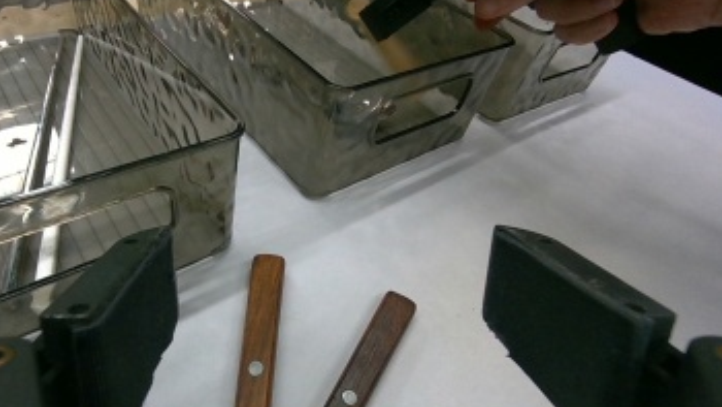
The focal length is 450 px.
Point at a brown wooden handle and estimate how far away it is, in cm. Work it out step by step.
Pixel: (353, 391)
Edges: (341, 378), (370, 394)
Size in pixels = √((370 − 341)² + (394 − 378)²) = 33 px
Actual size ≈ 1.4 cm
Distance = focal length × actual size ÷ size in pixels = 450 × 1.4 ÷ 33 = 19.1 cm
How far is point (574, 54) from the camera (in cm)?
35.3
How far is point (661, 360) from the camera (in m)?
0.064
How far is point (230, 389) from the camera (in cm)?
18.6
